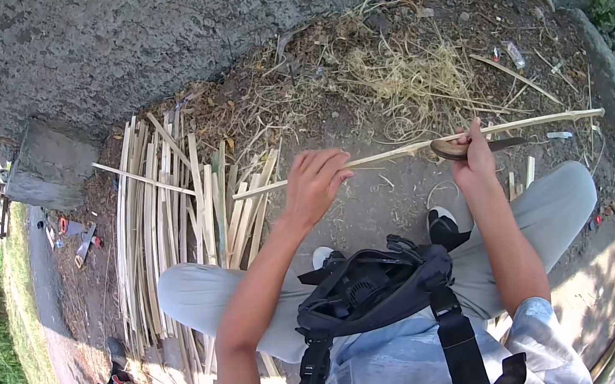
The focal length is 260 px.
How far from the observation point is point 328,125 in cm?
88.8

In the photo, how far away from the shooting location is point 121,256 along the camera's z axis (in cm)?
101.9

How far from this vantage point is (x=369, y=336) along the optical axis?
1.280 feet

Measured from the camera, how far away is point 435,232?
70.1cm

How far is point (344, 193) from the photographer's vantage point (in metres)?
0.842

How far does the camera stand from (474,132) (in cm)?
35.5

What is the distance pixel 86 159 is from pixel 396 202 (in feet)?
5.246

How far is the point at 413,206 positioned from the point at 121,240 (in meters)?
1.293

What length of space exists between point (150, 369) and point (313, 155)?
1.450 metres

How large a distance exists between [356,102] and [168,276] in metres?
0.756

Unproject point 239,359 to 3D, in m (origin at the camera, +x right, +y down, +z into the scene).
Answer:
(-0.102, 0.245, 0.313)

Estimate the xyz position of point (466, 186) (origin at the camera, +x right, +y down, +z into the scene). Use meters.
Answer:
(0.234, -0.006, 0.332)

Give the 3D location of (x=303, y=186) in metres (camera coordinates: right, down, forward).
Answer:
(-0.006, -0.009, 0.400)

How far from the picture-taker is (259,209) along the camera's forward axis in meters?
0.915

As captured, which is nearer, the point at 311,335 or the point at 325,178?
the point at 311,335

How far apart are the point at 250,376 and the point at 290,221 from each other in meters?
0.253

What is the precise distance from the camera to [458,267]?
39.6 cm

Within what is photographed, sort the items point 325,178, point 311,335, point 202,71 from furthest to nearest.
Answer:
1. point 202,71
2. point 325,178
3. point 311,335

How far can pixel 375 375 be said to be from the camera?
0.264 meters

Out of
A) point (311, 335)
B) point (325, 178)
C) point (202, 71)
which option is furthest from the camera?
point (202, 71)

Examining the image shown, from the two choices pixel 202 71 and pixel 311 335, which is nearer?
pixel 311 335

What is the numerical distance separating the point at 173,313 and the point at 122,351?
1.239 metres
